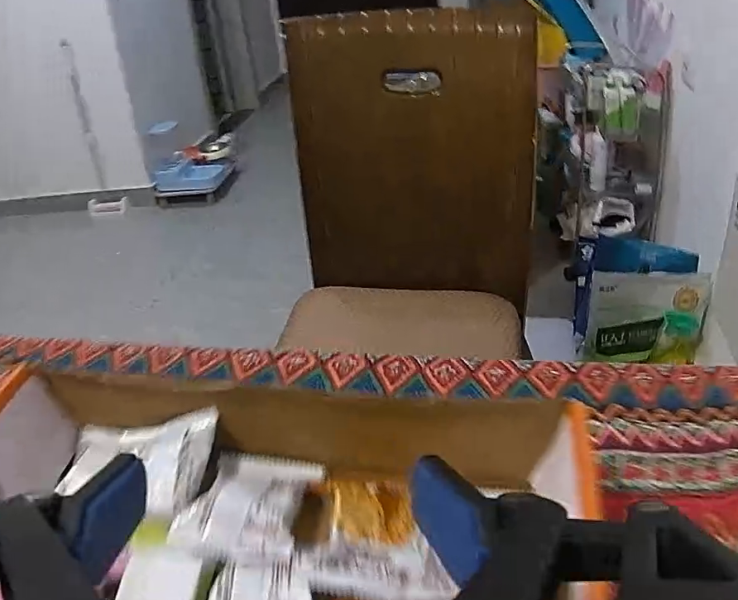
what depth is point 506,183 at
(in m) 0.93
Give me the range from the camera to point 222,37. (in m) 3.52
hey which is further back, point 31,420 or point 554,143 point 554,143
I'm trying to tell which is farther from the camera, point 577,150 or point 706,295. point 577,150
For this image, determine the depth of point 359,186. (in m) 0.97
